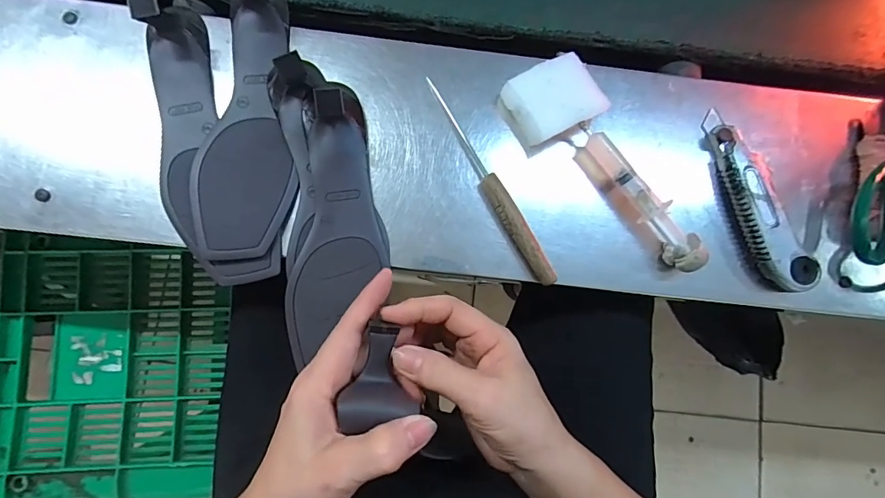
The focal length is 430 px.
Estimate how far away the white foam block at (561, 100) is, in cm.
36.4
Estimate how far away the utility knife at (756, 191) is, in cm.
36.7
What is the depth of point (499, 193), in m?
0.347
